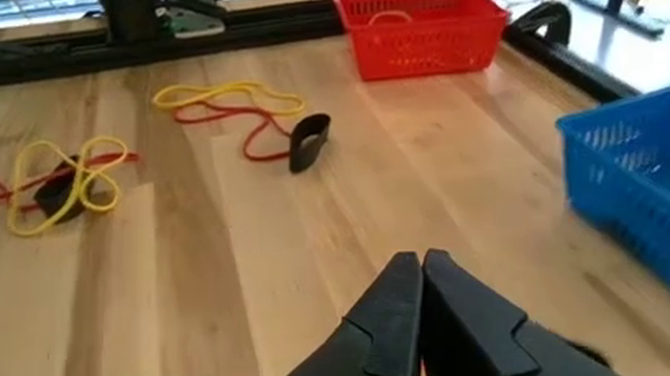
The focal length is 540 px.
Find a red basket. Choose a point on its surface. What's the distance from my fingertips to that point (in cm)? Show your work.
Where the fingertips would meet: at (426, 274), depth: about 10.9 cm
Red basket: at (424, 28), depth: about 47.3 cm
Ahead = object depth - fingertip depth = 47.3 - 10.9 = 36.4 cm
Right of the fingertips: about 3.3 cm
Down from the fingertips: about -15.6 cm
Distance = sqrt(ahead^2 + right^2 + down^2) = sqrt(36.4^2 + 3.3^2 + (-15.6)^2) = 39.7 cm
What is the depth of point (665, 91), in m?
0.346
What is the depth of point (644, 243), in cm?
29.0
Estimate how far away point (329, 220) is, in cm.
33.6
